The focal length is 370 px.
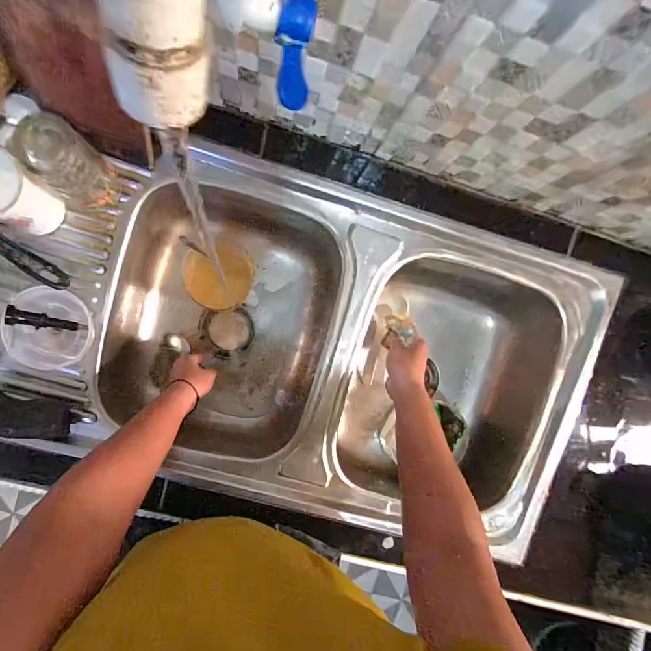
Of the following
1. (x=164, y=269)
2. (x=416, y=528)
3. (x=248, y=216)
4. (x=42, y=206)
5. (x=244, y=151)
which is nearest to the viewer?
(x=416, y=528)

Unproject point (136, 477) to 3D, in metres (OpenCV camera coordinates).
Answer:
(-0.207, 0.168, 0.368)

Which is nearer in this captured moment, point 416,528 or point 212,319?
point 416,528

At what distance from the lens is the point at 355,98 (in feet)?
1.564

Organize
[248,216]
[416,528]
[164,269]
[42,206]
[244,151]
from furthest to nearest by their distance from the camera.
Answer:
[248,216] → [164,269] → [244,151] → [42,206] → [416,528]

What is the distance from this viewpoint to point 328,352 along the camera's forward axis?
1.932ft

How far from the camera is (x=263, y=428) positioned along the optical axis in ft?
2.306

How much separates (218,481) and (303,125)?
0.542 m

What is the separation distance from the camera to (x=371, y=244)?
59.8 centimetres

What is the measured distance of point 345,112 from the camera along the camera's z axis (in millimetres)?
506

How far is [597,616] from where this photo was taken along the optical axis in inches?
33.55

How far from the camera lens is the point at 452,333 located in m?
0.806

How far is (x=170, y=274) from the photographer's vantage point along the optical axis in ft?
2.167

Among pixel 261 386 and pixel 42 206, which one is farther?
pixel 261 386

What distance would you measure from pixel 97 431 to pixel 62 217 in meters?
0.320

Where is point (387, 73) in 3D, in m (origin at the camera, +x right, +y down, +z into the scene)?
(0.058, -0.251, 0.425)

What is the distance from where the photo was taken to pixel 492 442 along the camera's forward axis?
70.8 centimetres

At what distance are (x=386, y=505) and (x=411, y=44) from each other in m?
0.595

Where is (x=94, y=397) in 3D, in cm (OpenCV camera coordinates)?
(-35.6, 11.4, 52.3)

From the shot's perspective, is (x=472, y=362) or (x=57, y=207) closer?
(x=57, y=207)

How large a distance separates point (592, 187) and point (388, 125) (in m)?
0.277

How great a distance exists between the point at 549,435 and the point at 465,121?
50.0 centimetres

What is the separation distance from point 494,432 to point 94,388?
0.700 meters
